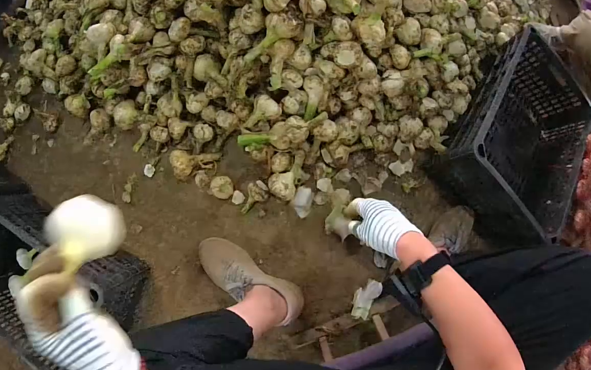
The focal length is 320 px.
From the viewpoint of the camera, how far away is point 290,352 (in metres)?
0.65

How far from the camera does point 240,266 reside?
610 mm

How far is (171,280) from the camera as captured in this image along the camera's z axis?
2.168ft

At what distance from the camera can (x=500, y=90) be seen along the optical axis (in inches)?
19.43

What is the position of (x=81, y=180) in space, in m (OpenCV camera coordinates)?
(-0.551, -0.028, 0.680)

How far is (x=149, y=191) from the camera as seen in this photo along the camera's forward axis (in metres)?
0.67

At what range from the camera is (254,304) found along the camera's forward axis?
545 millimetres

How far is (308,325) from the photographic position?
66.3 centimetres

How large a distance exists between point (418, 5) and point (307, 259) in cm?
60.3

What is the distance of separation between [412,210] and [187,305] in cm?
57.1

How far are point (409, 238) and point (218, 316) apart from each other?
32.4 centimetres

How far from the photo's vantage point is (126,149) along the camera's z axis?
26.73 inches

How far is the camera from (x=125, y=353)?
0.23 metres

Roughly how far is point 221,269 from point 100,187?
1.237 ft

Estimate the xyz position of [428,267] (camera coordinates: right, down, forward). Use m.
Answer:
(0.171, 0.100, 0.366)

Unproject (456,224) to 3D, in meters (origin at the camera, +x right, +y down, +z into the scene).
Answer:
(0.361, 0.077, 0.631)

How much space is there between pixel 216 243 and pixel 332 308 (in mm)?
296
